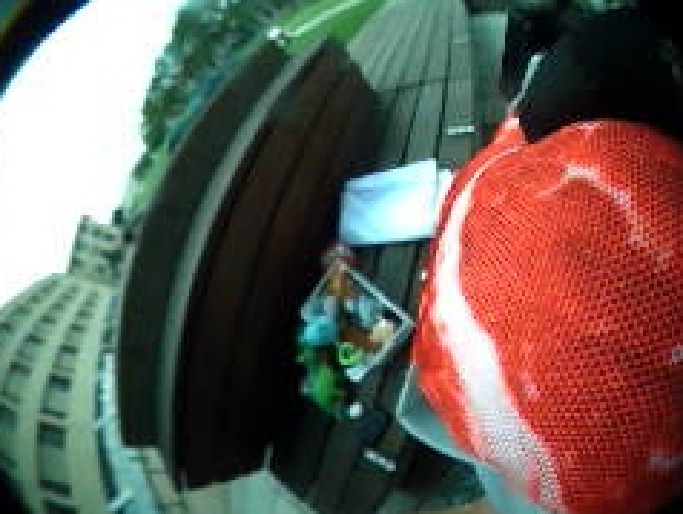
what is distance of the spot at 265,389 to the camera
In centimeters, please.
83.4 centimetres

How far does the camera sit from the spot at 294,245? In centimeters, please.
89.5 centimetres

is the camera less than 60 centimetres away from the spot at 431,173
nope

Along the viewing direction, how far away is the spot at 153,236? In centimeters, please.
66.9 centimetres

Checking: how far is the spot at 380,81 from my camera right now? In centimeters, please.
126.1 centimetres

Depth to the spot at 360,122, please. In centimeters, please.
113.1 centimetres

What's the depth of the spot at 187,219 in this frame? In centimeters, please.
75.1 centimetres

